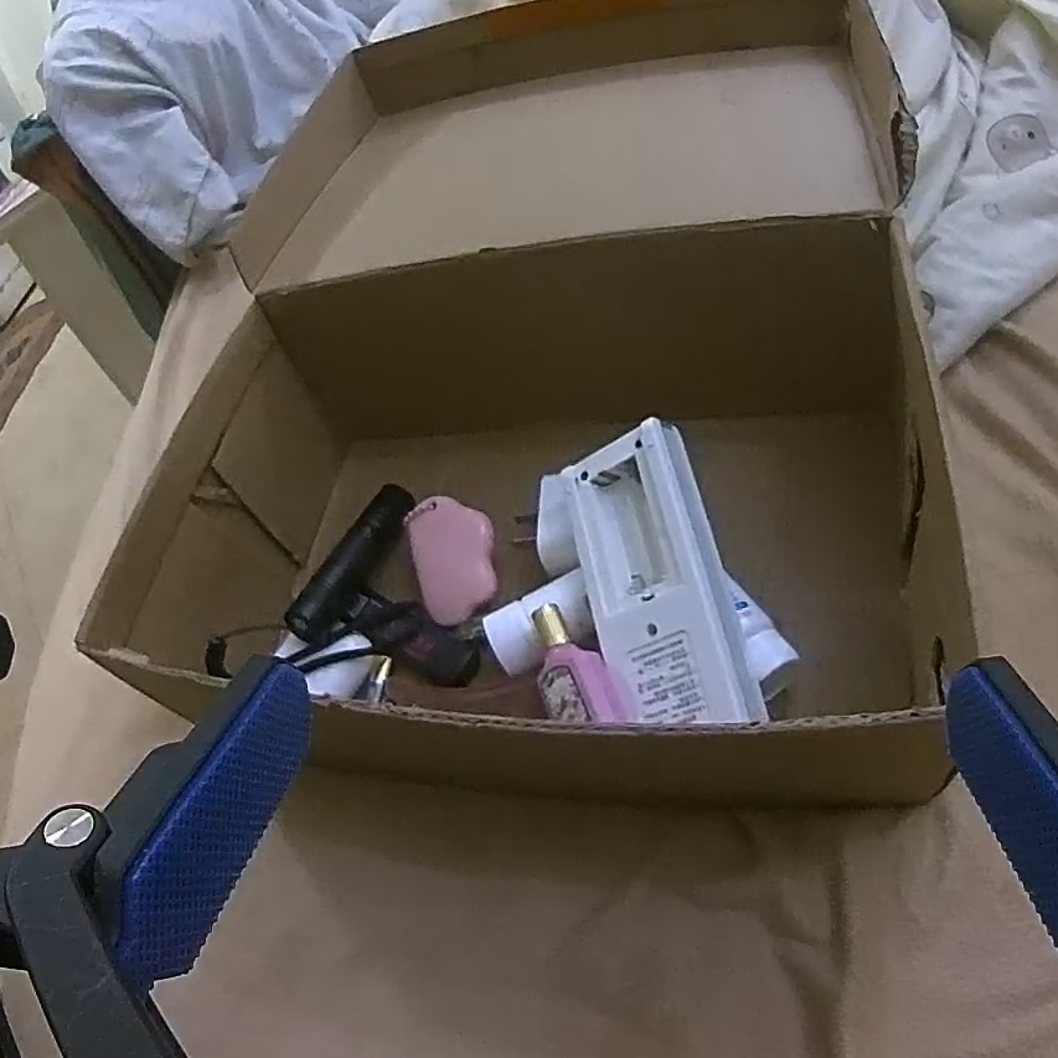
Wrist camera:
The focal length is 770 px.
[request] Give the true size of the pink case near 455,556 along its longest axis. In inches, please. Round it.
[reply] 2 in.
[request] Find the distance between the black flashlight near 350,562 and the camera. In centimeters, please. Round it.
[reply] 31 cm.
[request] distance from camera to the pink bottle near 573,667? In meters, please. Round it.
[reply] 0.24 m.
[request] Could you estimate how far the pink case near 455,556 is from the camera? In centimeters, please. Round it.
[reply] 31 cm.
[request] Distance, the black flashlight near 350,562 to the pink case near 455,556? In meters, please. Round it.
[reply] 0.05 m.
